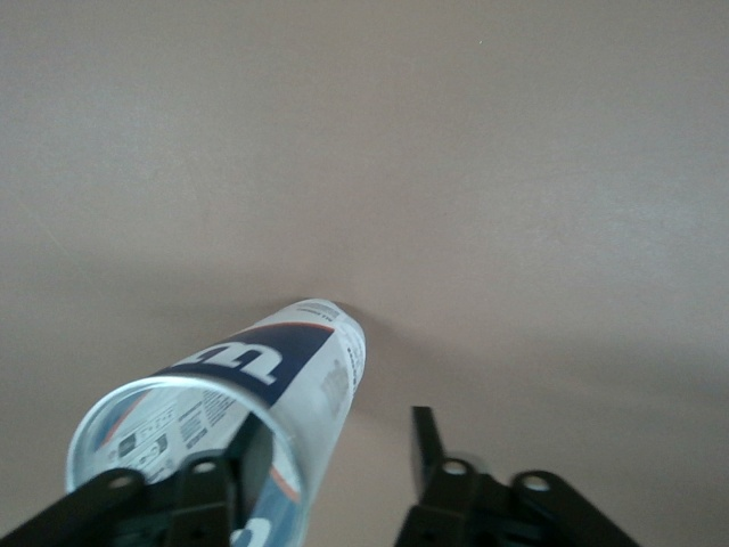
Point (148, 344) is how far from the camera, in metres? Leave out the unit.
0.345

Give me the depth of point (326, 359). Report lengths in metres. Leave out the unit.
0.201

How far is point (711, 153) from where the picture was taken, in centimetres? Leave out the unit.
30.6

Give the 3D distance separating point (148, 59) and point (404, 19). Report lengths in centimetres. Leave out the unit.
19.1

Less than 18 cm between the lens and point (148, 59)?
no

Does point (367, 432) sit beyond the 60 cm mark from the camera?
no

